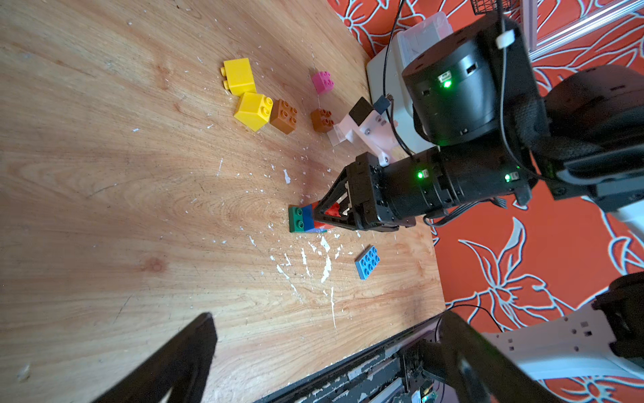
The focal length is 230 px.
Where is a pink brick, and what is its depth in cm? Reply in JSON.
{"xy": [323, 81], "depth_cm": 41.6}
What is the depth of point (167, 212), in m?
0.198
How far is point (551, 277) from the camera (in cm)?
60.3
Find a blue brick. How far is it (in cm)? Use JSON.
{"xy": [367, 261], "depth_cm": 40.1}
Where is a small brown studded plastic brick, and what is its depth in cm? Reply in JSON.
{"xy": [320, 115], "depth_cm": 38.5}
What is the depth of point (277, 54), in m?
0.363
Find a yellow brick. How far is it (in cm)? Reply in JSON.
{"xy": [253, 109], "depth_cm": 26.7}
